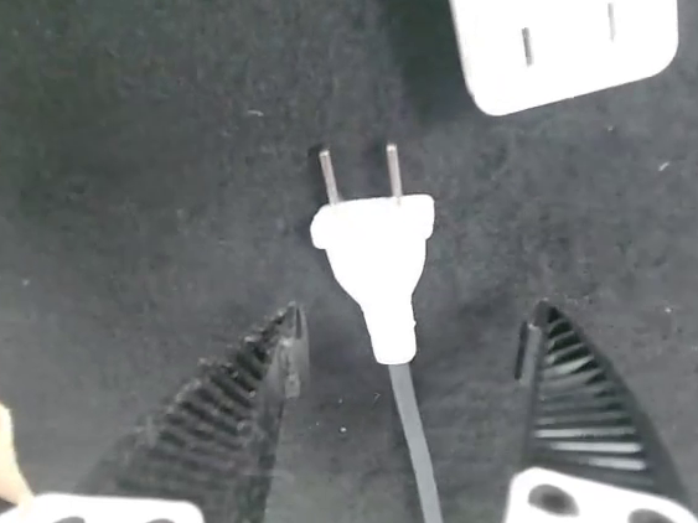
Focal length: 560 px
Looking at the white two-prong plug at <375, 257> and point <130, 329>, the camera sits closer to the white two-prong plug at <375, 257>.
Measured point to point, the white two-prong plug at <375, 257> and the white outlet socket at <561, 26> are 5.4 cm apart.
The camera is separated from the white outlet socket at <561, 26> by 8.6 cm.
